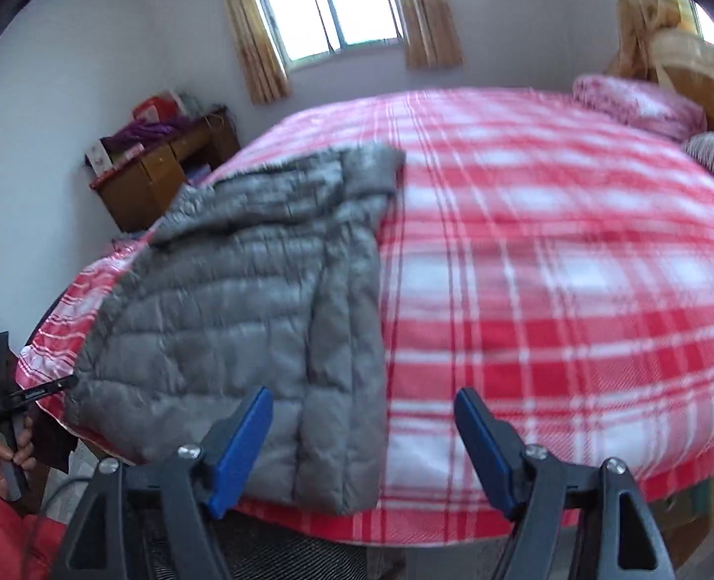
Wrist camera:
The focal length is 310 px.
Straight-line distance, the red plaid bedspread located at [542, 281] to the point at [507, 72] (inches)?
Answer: Taking depth into account, the red plaid bedspread located at [542, 281] and the point at [507, 72] are 87.5 inches apart.
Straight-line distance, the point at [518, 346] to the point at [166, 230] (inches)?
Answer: Taking depth into account, the point at [518, 346] and the point at [166, 230] are 20.7 inches apart.
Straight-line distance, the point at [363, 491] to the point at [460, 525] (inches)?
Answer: Taking depth into account, the point at [363, 491] and the point at [460, 525] are 2.4 inches apart.
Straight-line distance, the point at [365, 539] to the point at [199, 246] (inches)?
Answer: Taking depth into account, the point at [365, 539] and the point at [199, 246] are 15.6 inches apart.
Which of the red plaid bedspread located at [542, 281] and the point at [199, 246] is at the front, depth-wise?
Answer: For the red plaid bedspread located at [542, 281] versus the point at [199, 246], closer to the camera is the red plaid bedspread located at [542, 281].
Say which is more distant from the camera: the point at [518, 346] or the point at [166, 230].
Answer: From the camera's viewpoint, the farther of the point at [518, 346] and the point at [166, 230] is the point at [166, 230].
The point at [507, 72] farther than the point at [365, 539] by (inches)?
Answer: The point at [507, 72] sits deeper in the scene than the point at [365, 539], by 55.9 inches.
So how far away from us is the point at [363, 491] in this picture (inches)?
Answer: The camera is separated from the point at [363, 491] by 5.9 inches.
